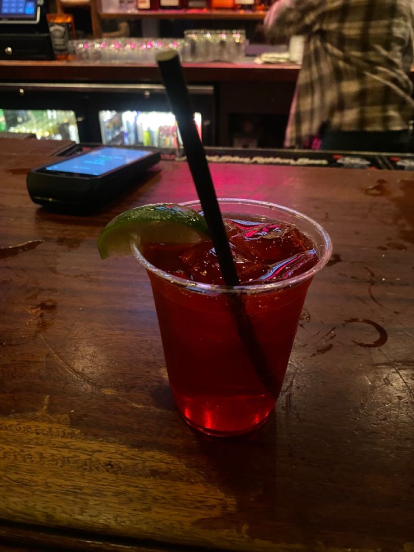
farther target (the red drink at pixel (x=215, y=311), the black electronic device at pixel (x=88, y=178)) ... the black electronic device
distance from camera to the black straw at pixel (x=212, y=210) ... 279 mm
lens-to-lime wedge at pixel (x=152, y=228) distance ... 320 mm
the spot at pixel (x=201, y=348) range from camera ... 309 mm
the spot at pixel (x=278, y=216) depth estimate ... 375 mm
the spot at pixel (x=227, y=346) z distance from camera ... 304 mm
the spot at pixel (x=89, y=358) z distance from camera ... 372 mm
